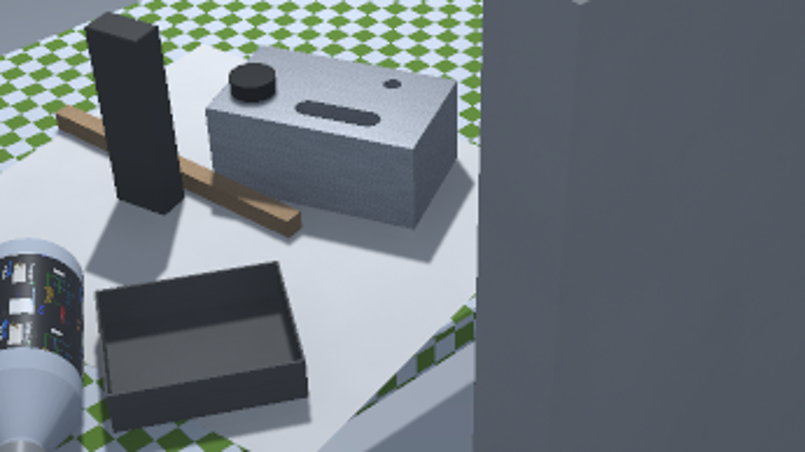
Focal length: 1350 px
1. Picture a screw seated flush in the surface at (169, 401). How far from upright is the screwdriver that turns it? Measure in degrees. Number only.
90
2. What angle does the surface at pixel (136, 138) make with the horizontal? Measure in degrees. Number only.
90
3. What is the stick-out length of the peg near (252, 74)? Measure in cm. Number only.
1.2
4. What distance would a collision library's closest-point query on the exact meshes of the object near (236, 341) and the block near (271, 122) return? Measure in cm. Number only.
9.5
